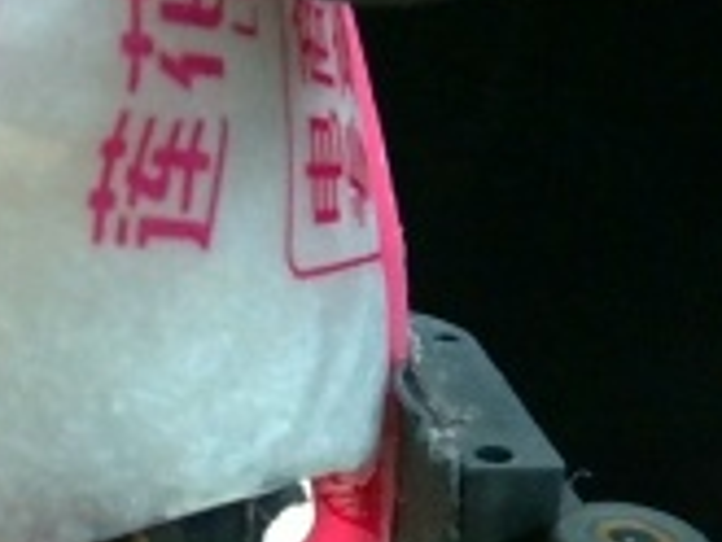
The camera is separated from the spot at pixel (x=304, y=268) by 0.075 m.
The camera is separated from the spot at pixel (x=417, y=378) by 0.090 m.
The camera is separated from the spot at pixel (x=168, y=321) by 0.068 m.
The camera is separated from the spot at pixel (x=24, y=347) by 0.062 m.
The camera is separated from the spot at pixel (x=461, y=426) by 0.082 m.
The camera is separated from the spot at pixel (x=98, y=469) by 0.067 m.
